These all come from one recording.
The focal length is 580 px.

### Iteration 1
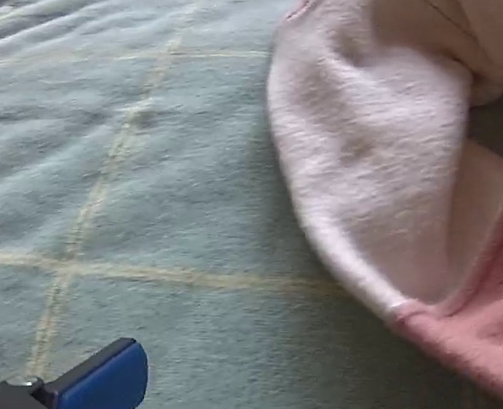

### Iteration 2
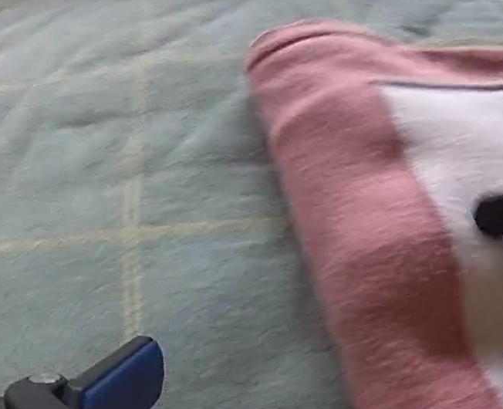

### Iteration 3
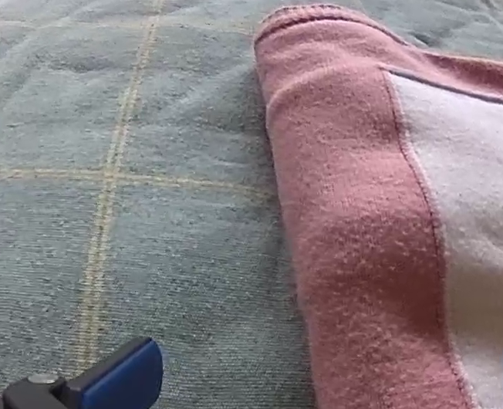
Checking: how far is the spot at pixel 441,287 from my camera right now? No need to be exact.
199 mm
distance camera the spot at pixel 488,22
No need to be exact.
466 mm
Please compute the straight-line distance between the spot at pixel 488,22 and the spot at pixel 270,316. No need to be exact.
371 mm
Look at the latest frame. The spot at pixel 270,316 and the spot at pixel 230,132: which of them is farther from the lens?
The spot at pixel 230,132
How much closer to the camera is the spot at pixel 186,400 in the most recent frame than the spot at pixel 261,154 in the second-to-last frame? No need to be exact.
116 mm
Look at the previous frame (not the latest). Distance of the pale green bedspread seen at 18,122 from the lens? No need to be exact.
352 mm
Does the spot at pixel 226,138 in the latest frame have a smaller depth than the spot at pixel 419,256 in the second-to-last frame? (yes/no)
No
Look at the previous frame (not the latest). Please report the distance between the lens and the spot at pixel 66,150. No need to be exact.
330 mm
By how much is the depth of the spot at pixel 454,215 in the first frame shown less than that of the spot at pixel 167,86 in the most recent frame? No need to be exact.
121 mm
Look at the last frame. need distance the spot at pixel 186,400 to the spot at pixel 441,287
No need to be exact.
103 mm
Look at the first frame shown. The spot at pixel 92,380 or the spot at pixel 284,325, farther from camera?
The spot at pixel 284,325
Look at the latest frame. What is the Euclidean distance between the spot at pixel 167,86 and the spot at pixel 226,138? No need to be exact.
56 mm
